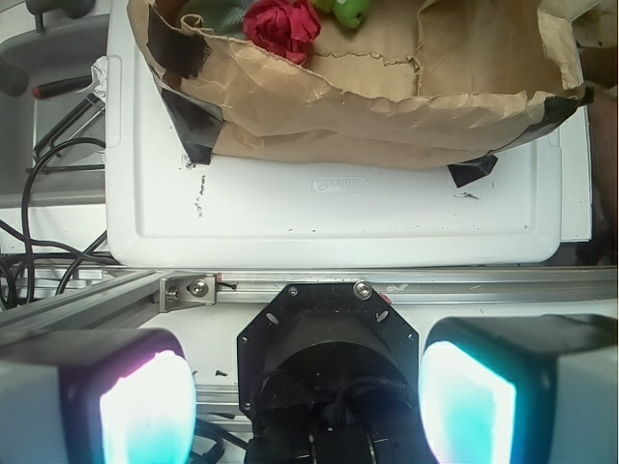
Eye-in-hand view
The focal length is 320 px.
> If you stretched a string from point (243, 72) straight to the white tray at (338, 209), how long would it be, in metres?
0.160 metres
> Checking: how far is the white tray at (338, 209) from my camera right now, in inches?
11.2 inches
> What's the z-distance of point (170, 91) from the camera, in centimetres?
17.5 centimetres
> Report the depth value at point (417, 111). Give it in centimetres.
15.1 centimetres
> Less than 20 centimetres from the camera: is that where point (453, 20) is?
nope
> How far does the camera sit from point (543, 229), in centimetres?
27.5 centimetres
